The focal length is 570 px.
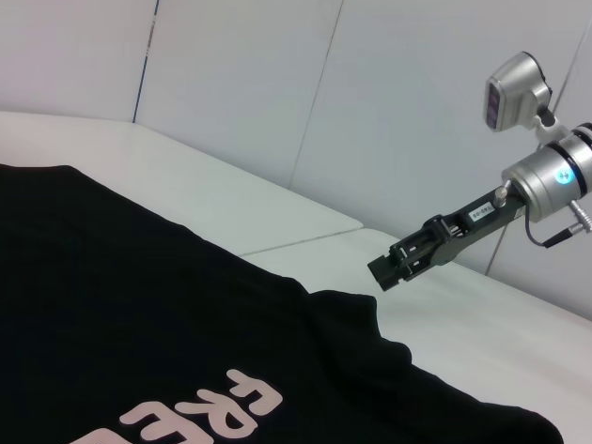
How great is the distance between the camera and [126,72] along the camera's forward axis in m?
1.059

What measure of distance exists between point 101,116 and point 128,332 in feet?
2.418

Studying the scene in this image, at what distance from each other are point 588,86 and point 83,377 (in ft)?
2.335

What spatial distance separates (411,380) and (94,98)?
811 mm

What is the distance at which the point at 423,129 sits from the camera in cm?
86.8

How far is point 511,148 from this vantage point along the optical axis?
2.670 feet

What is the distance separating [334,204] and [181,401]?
628 mm

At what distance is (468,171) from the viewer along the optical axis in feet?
2.772

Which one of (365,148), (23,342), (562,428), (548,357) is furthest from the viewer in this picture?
(365,148)

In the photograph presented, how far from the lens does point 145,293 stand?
1.571ft

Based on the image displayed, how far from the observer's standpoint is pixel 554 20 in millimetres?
773

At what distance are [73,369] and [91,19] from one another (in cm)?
77.8

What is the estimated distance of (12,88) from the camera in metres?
0.922

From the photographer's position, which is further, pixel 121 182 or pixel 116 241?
pixel 121 182

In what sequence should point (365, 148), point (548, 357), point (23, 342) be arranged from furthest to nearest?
point (365, 148)
point (548, 357)
point (23, 342)

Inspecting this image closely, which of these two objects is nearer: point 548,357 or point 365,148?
point 548,357

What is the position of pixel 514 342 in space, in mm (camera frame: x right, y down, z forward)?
(236, 130, 626)

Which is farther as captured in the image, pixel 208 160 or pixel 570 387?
pixel 208 160

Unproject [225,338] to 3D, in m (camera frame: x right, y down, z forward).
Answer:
(-0.055, 0.091, 0.447)

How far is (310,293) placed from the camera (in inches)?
23.35

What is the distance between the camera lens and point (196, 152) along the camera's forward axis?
3.423 ft

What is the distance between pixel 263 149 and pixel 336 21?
0.801ft

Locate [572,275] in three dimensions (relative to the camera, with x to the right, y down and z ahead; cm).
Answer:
(38.1, 7.4, 80.0)
